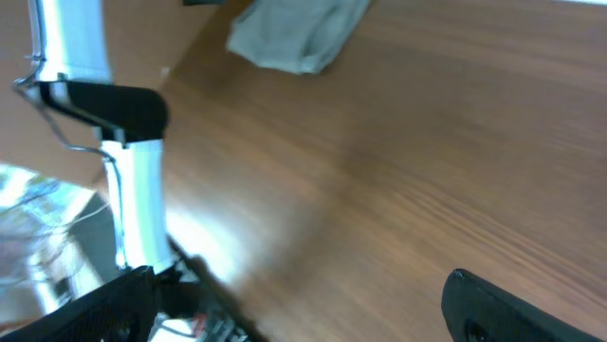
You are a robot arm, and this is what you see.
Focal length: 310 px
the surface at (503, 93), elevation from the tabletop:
0 centimetres.
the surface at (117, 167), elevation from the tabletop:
26 centimetres.
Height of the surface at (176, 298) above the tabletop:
9 centimetres.
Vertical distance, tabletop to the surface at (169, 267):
12 centimetres.
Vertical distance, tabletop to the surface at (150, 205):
20 centimetres.
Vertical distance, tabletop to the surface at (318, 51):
3 centimetres.
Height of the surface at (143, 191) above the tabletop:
22 centimetres.
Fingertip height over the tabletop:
40 centimetres.
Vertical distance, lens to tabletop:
50 centimetres.
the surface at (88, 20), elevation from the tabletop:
37 centimetres.
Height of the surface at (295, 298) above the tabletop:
0 centimetres.
